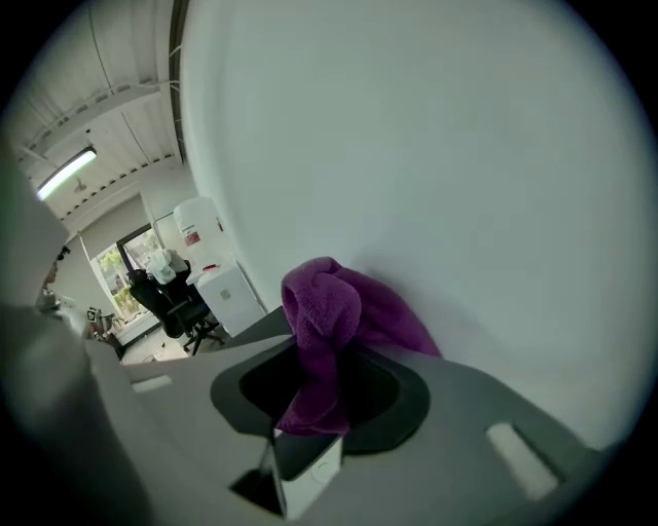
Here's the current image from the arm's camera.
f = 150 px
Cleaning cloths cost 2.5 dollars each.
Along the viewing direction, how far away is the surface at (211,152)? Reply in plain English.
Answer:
Somewhere near 38 cm.
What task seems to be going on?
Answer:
Handling a purple cloth with a gripper
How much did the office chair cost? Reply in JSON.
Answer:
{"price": null, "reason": "The photo can't show what the chair cost."}
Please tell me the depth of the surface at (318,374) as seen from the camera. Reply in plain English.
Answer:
Close to 9 cm.
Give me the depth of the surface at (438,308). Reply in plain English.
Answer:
Somewhere near 11 cm.
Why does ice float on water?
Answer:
Ice floats because it is less dense than liquid water.
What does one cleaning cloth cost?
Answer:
One cleaning cloth costs 2.5 dollars.
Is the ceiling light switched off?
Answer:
No, the ceiling light is on.
